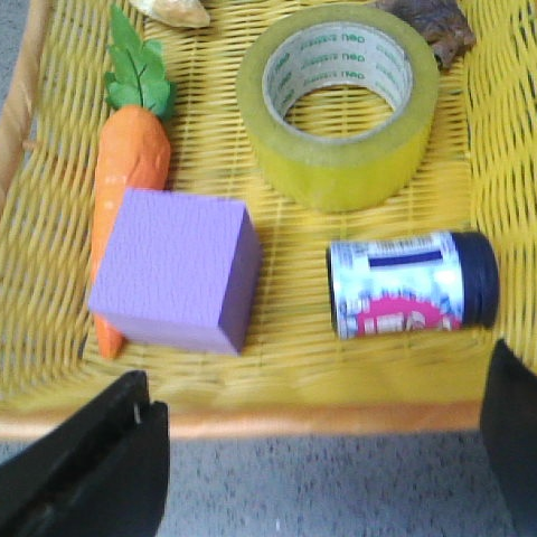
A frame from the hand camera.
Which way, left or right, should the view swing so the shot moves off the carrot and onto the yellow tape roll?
right
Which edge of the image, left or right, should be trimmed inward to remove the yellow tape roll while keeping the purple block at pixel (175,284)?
right
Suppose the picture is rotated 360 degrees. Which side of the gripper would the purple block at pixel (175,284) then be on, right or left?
left
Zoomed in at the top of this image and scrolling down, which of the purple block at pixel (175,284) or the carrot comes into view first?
the carrot
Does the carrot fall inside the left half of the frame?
yes
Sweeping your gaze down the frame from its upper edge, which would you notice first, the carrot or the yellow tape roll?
the yellow tape roll
